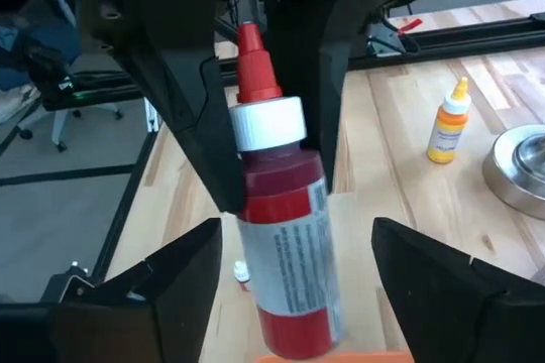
> With y measured upward from the image's bottom edge, which of the red food coloring bottle near (x=283, y=218) or the yellow bottle near (x=451, y=120) comes first when sorting by y descending?
the yellow bottle
> Should a stitched panorama frame go on the right or left edge to reveal more space on the yellow bottle near (x=451, y=120)'s side of the gripper?
right
> If this photo were rotated 180 degrees, which would then sit nearer the bottom edge, the yellow bottle near (x=451, y=120) or the red food coloring bottle near (x=283, y=218)?
the yellow bottle
> After a horizontal flip of the picture, would the red food coloring bottle near (x=283, y=218) sit further to the left or right than the yellow bottle near (x=451, y=120)?
right
